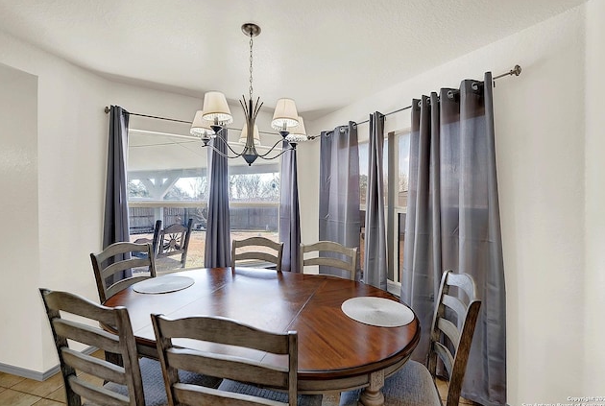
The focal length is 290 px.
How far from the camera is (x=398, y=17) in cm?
173

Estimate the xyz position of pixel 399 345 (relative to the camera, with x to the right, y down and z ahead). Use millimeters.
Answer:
(394, 575, 1185)

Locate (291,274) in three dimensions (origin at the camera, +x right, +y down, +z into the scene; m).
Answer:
(-0.08, 0.54, 2.23)

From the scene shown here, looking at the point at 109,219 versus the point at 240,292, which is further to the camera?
the point at 109,219

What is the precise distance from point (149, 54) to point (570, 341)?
3.28 m

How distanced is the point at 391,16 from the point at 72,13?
186 centimetres

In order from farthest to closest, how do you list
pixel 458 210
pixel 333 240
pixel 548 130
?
pixel 333 240 → pixel 458 210 → pixel 548 130

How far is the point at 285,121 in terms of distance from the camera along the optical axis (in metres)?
1.82

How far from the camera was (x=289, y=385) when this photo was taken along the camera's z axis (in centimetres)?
89

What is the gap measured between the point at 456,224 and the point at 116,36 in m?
2.67

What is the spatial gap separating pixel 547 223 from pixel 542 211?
0.07m

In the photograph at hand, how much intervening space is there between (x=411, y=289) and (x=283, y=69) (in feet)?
6.81

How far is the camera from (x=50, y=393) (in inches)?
81.7

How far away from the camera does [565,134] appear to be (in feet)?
5.47

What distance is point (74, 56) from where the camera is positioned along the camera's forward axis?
2.23 metres

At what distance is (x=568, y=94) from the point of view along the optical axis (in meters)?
1.65

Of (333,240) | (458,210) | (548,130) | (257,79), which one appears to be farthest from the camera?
(333,240)

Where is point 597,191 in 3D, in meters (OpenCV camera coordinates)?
(1.55, -0.06, 1.53)

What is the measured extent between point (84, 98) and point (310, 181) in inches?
97.9

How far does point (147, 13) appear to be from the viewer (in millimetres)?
1706

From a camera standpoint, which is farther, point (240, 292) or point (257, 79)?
point (257, 79)

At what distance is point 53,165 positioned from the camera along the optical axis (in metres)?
2.28
